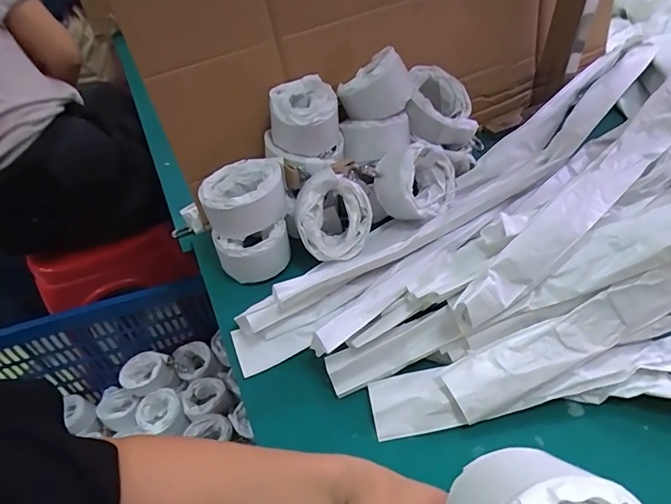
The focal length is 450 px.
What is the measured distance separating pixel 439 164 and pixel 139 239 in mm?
711

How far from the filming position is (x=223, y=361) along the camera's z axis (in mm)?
1076

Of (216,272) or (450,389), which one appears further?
(216,272)

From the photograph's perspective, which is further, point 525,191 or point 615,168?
point 525,191

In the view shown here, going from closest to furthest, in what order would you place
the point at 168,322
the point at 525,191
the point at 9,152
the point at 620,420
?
the point at 620,420
the point at 525,191
the point at 9,152
the point at 168,322

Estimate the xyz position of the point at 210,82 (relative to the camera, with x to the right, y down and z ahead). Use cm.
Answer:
(-15.9, -21.5, 57.6)

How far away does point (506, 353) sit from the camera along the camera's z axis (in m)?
0.41

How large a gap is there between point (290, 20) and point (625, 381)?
0.51 meters

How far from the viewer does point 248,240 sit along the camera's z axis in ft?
1.74

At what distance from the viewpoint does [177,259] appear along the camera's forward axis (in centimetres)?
104.8

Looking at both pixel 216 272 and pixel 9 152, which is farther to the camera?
pixel 9 152

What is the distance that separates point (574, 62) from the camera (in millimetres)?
686

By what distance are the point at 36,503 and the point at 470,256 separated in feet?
1.28

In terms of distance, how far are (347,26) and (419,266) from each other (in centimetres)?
34.1

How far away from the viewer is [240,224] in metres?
0.51

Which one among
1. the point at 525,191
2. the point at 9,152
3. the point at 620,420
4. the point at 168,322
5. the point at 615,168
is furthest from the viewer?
the point at 168,322

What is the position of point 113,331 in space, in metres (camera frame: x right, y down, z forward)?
(-0.506, 0.182, 1.036)

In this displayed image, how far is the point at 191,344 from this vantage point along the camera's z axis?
1.11 meters

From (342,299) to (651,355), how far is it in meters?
0.29

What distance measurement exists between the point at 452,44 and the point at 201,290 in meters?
0.71

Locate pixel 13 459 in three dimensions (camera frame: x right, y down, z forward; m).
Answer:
(-0.159, 0.102, 0.225)

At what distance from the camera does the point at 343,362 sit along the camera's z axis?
0.44 meters

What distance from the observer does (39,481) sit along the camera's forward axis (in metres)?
0.22
